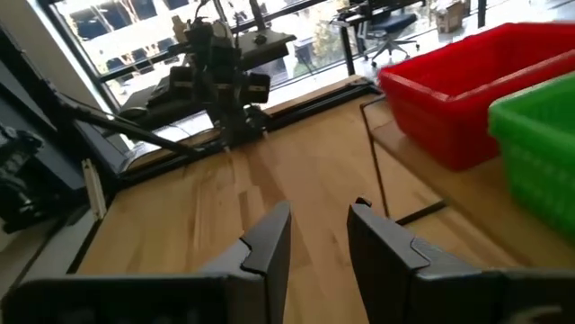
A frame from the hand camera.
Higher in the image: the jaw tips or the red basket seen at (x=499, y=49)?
The red basket seen at (x=499, y=49)
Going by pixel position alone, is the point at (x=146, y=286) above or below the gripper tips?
Below
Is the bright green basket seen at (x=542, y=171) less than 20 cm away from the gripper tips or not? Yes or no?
Yes
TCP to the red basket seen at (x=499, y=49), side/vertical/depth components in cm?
Right by 20.6 cm, then up by 6.1 cm, then forward by 22.9 cm
